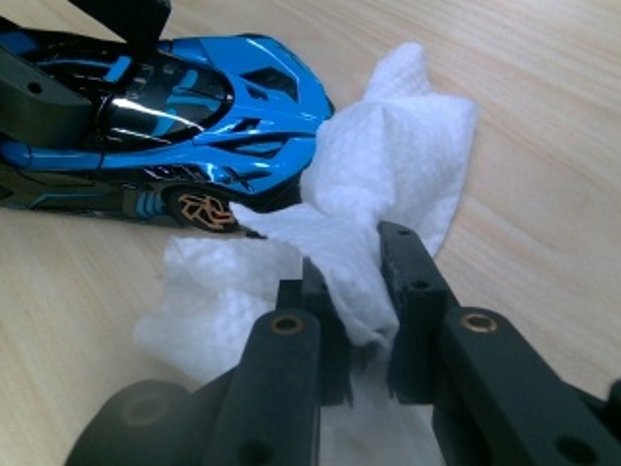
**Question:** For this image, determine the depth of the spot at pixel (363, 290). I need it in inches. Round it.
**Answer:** Approximately 3 inches

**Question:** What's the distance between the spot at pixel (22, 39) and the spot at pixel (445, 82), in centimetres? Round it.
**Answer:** Approximately 15 centimetres

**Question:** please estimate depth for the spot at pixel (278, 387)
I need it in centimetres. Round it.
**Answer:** Approximately 5 centimetres

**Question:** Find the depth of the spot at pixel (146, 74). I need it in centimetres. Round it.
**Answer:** Approximately 13 centimetres

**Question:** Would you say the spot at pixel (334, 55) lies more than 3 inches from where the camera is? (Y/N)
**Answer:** Y

